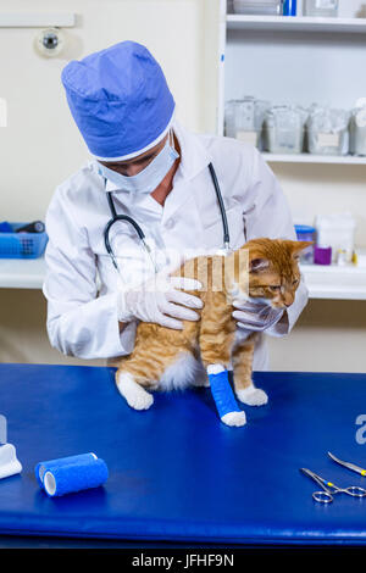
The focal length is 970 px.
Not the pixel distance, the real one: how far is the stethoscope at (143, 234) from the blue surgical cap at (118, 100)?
0.29 metres
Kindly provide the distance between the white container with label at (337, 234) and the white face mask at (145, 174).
1.14 metres
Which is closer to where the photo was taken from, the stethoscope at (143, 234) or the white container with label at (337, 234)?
The stethoscope
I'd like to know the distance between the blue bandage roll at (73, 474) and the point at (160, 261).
0.55 metres
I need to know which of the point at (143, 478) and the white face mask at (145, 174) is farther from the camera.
The white face mask at (145, 174)
